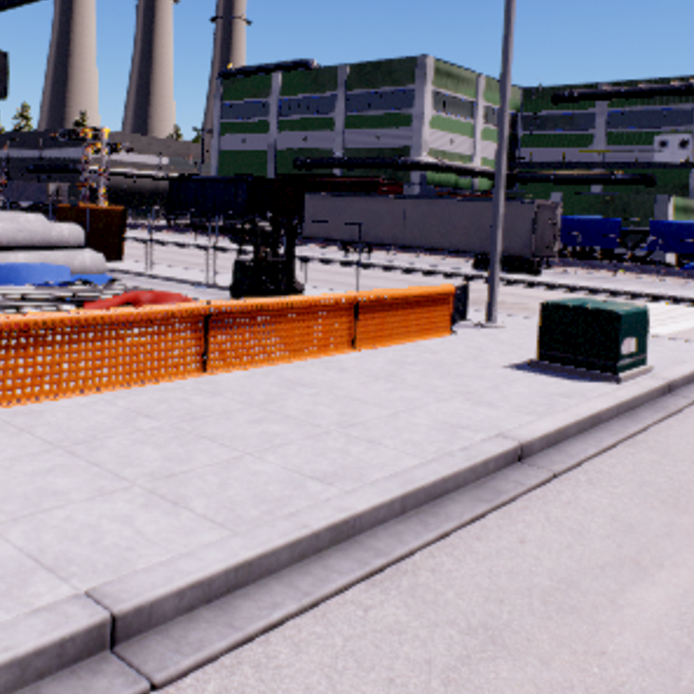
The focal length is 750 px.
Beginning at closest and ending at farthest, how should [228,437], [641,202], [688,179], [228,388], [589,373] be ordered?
[228,437] → [228,388] → [589,373] → [641,202] → [688,179]

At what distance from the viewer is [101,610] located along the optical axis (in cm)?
451

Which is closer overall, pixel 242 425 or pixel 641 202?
pixel 242 425

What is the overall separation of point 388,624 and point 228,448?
287cm

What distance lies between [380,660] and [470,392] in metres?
6.09

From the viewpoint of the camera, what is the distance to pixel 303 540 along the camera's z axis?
574cm

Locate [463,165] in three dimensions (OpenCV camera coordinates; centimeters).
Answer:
(930, -1499, 5927)

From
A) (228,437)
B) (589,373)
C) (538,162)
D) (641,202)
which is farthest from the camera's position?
(538,162)

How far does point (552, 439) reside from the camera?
8.96m

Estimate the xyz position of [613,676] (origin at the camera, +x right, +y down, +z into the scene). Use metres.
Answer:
(1.55, 1.87, 4.81)

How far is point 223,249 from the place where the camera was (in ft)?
142

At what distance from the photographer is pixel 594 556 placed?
638 centimetres

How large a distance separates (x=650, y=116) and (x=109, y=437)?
63.6 m

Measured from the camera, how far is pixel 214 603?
512cm

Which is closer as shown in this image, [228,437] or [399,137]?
[228,437]

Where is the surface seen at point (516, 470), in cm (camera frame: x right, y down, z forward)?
(174, 119, 812)

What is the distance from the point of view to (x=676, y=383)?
41.0 feet

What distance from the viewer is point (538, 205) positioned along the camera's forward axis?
114ft

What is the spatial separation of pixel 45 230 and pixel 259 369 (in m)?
12.6

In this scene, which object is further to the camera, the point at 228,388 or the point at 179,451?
the point at 228,388

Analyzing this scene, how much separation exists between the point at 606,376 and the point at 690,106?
185ft

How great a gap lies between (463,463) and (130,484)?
311 cm

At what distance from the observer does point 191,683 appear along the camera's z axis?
4433 millimetres
